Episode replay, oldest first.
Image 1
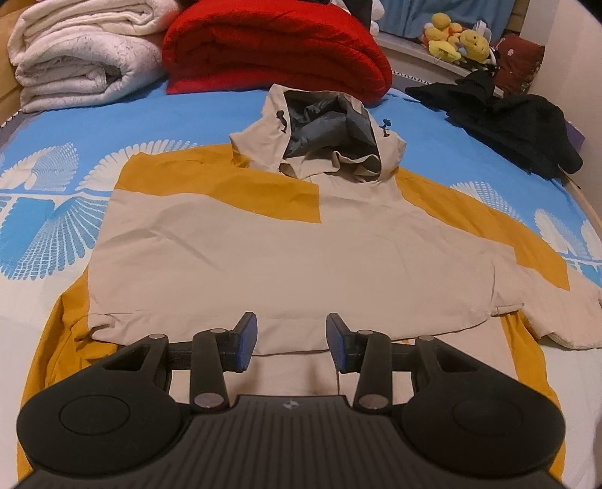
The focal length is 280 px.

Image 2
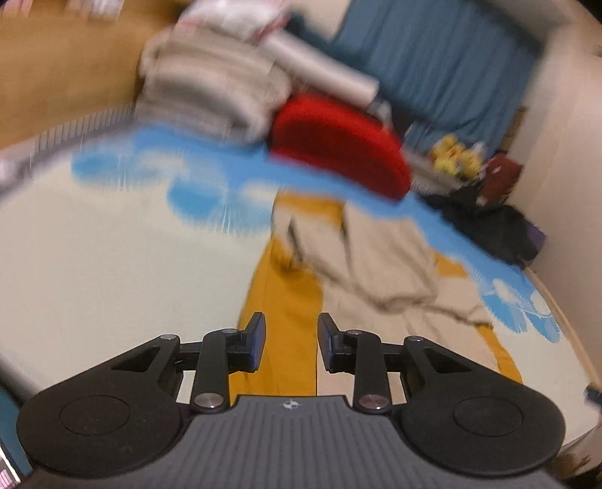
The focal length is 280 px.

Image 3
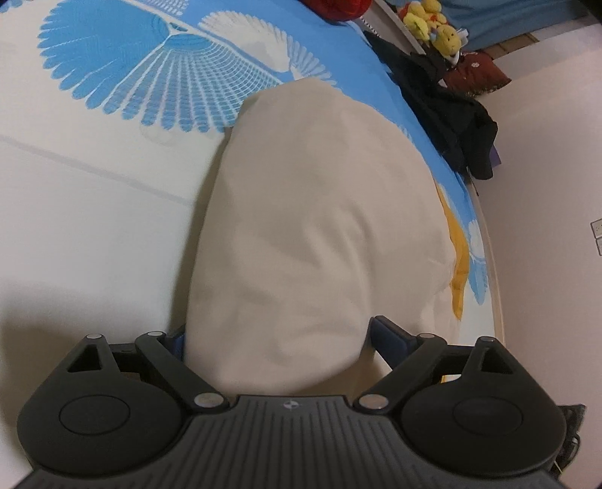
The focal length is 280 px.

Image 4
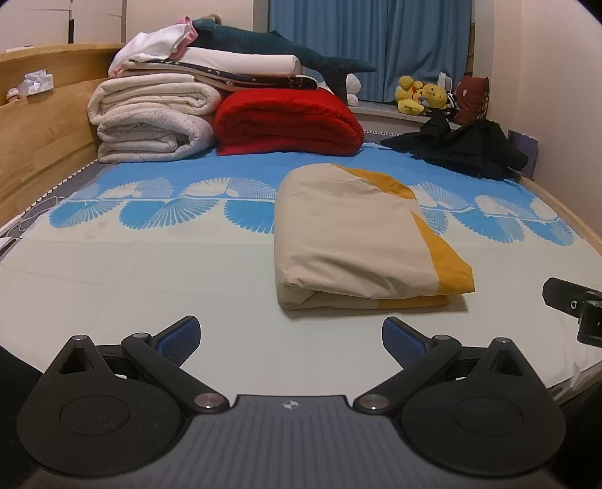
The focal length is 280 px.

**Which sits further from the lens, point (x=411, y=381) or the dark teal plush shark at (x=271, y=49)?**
It's the dark teal plush shark at (x=271, y=49).

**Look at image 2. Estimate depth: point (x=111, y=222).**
The depth is 0.432 meters.

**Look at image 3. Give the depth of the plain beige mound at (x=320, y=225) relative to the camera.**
About 0.124 meters.

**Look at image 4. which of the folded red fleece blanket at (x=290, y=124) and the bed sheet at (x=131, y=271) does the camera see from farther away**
The farther one is the folded red fleece blanket.

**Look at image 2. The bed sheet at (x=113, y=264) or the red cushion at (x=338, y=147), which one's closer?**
The bed sheet is closer to the camera.

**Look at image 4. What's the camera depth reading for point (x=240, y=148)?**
Point (x=240, y=148) sits about 1.017 meters away.

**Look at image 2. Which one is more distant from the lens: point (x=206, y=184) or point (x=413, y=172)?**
Point (x=413, y=172) is more distant.

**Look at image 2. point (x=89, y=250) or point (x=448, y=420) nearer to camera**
It's point (x=448, y=420).

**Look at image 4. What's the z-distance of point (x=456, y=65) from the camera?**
Roughly 1.612 meters.

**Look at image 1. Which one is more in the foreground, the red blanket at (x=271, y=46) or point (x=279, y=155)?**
Point (x=279, y=155), I think.

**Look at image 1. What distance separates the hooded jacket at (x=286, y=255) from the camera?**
0.293 meters, roughly.

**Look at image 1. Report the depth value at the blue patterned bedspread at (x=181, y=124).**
The blue patterned bedspread at (x=181, y=124) sits about 0.477 meters away.

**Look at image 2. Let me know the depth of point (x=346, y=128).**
0.915 meters from the camera.

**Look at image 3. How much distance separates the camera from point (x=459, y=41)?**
About 0.911 meters from the camera.

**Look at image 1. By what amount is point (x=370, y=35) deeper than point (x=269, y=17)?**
Just about 0.101 meters.

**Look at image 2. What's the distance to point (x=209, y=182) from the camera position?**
Somewhere near 0.676 meters.

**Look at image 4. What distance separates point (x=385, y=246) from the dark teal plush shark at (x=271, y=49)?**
1.044 meters

